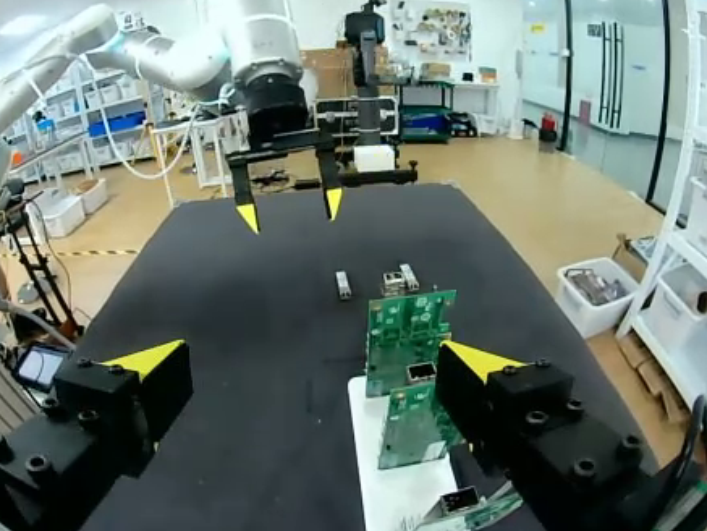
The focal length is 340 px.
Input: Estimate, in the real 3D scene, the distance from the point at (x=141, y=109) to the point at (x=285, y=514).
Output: 177.9 inches
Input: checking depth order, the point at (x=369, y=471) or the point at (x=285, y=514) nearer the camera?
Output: The point at (x=285, y=514)
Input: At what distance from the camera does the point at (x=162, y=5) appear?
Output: 106.9 inches
